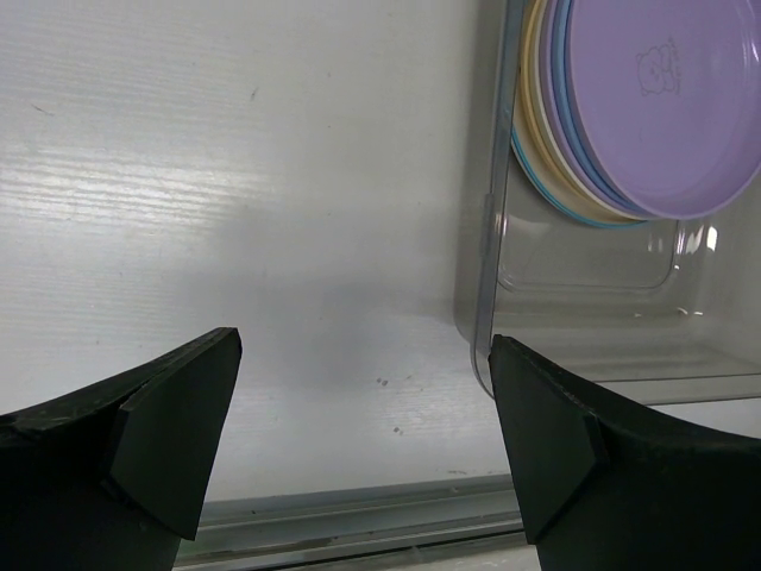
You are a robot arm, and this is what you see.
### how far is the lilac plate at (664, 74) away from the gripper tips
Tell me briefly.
Close to 30.2 centimetres.

